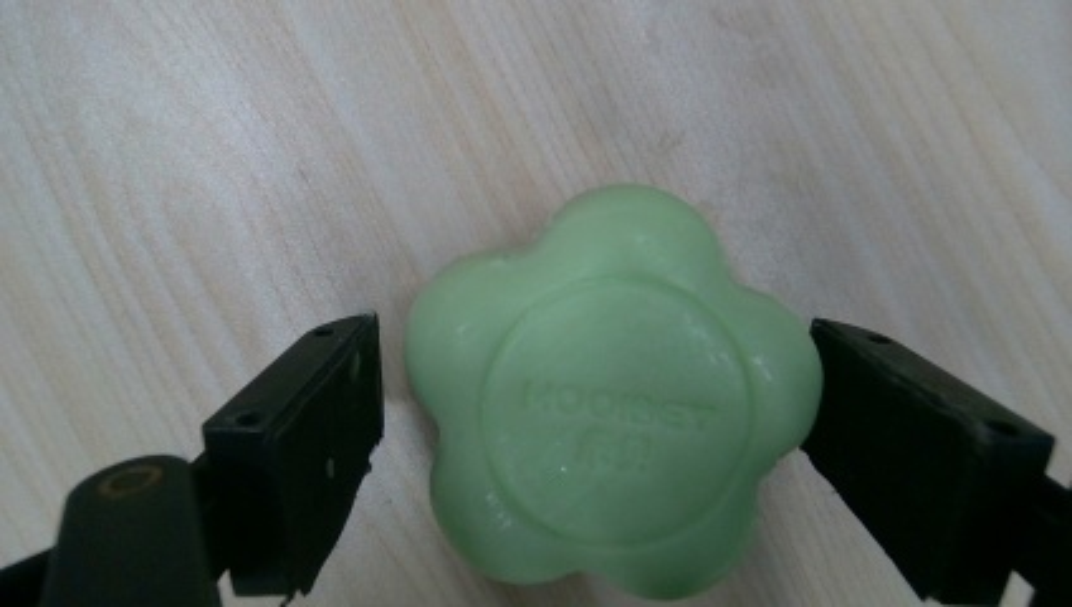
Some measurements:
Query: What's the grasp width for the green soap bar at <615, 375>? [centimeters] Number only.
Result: 5.8
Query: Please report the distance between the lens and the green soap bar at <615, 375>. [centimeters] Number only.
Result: 7.7
